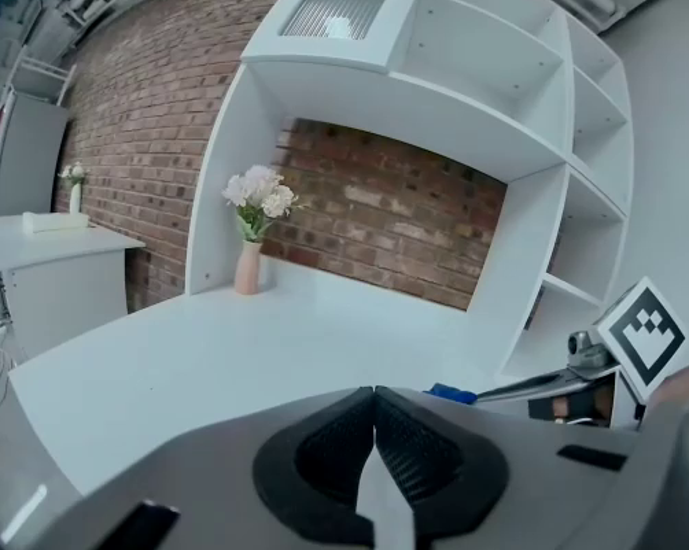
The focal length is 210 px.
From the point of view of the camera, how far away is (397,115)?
15.87 inches

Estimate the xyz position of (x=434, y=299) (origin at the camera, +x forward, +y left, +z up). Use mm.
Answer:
(653, -301, -83)

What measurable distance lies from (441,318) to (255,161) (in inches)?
26.77

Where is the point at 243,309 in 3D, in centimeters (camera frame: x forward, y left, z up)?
(42.9, 21.7, -7.2)

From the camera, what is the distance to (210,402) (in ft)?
0.636

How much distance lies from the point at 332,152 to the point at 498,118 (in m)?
0.471

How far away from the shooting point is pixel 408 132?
1.499 feet

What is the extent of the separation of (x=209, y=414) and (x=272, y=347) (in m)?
0.156

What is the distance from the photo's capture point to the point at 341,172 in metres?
0.617

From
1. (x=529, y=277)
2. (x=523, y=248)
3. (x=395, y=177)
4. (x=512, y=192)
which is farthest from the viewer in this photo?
(x=395, y=177)

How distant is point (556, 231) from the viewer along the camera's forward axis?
29.0cm

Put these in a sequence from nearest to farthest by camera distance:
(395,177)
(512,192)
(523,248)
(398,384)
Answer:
(398,384), (523,248), (512,192), (395,177)

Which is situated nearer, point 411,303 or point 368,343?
point 368,343

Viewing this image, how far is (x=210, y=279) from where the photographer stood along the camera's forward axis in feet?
1.534

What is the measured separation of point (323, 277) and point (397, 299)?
0.223 meters

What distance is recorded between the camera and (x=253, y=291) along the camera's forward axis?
1.676ft

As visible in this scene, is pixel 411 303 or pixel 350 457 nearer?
pixel 350 457

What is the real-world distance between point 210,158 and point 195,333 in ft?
1.073

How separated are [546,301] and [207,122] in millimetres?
1367

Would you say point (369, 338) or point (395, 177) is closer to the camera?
point (369, 338)

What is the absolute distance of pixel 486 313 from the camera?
46.2 cm

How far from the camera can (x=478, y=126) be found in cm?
32.3

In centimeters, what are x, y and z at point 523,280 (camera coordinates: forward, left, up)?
(35.4, -38.5, -0.9)
